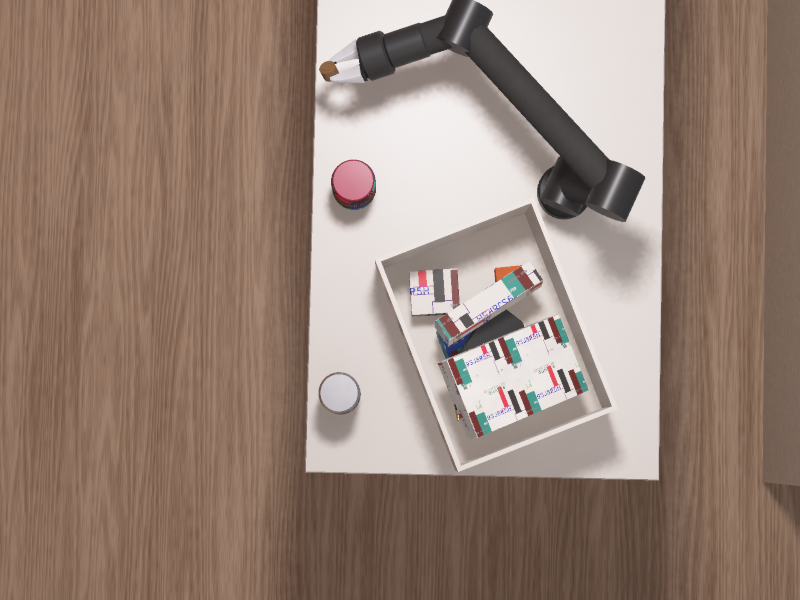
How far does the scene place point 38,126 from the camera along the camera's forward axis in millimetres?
4386

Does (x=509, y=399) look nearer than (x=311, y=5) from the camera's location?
Yes

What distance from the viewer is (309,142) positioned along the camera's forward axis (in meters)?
4.386

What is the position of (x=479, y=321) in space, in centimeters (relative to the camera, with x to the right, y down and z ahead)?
(14.0, 3.8, 349.5)

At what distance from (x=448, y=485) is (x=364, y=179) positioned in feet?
3.379

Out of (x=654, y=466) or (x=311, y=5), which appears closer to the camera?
(x=654, y=466)

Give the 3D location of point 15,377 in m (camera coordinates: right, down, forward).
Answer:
(-0.845, 0.170, 4.346)

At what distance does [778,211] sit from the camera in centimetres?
422.9

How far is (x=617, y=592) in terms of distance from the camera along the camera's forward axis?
4.319 metres

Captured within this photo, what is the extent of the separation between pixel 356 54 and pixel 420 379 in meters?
0.591

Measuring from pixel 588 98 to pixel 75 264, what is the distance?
4.297 feet

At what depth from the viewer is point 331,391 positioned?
3.511 metres

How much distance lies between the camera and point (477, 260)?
3636 millimetres

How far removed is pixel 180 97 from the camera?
439.2cm

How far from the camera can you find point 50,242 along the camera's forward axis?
436.8 cm

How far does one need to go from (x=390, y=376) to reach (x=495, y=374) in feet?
0.772
